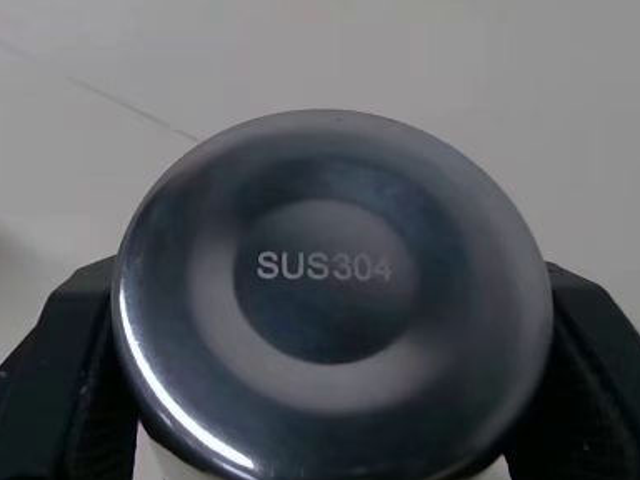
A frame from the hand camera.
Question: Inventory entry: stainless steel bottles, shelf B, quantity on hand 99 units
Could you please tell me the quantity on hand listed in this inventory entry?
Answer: 99 units

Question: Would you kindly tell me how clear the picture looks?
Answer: The image is slightly soft, with somewhat muted lighting.

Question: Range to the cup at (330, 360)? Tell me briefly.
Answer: The camera is 65 millimetres from the cup at (330, 360).

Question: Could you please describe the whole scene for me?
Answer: A round, shiny metal object marked "SUS304" fills much of the view, with its flat, circular end facing the camera. Dark gripper parts sit on either side of it at the lower edges. Behind it is a plain, pale surface with a thin dark line at the upper left.

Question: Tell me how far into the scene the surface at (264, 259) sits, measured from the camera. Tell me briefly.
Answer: The surface at (264, 259) sits about 70 millimetres away.

